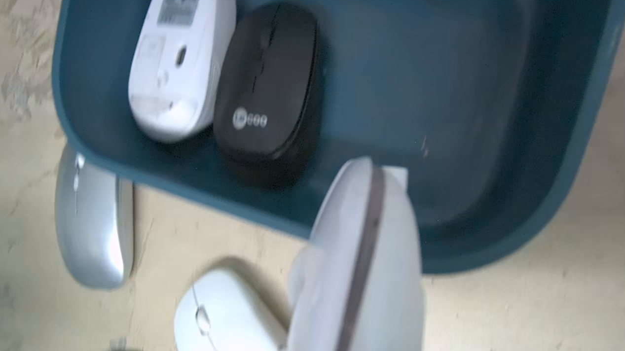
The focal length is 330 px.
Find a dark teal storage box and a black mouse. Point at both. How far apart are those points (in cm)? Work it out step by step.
Dark teal storage box: at (472, 13), depth: about 17.9 cm
Black mouse: at (268, 104), depth: about 17.9 cm
Difference in the image plane: about 11.9 cm
Depth difference = 17.9 - 17.9 = 0.0 cm
Total distance = sqrt(difference in the image plane^2 + depth difference^2) = sqrt(11.9^2 + 0.0^2) = 11.9 cm
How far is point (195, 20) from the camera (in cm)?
19.1
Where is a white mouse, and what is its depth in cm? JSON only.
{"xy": [229, 333], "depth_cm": 19.1}
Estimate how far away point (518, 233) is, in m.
0.12
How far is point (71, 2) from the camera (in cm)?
17.7
